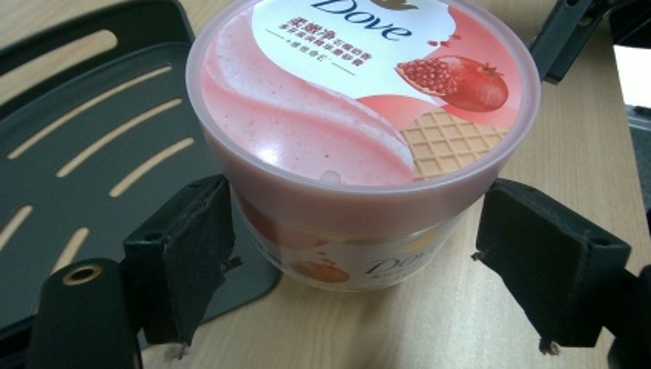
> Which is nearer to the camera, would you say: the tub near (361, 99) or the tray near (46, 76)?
tub
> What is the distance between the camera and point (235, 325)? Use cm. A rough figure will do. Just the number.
15
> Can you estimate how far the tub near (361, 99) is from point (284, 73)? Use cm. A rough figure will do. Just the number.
2
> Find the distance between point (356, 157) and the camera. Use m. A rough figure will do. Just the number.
0.07
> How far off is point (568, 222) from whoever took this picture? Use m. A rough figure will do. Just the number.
0.06
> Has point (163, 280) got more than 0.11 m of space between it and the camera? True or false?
False
